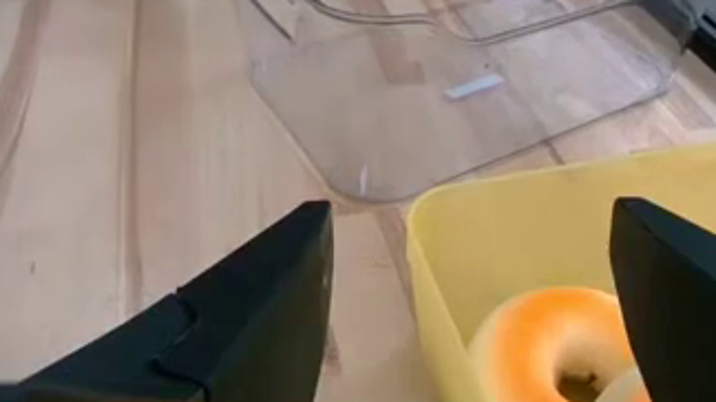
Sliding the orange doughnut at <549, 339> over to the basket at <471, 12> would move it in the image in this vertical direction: up.
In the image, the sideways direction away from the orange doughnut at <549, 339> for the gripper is left.
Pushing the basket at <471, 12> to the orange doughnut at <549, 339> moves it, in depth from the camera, closer
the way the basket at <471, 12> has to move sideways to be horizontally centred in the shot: left.
